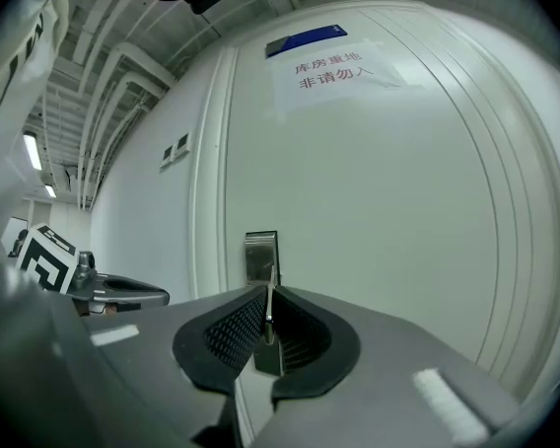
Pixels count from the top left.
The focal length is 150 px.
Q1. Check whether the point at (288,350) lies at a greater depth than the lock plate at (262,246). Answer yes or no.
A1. No

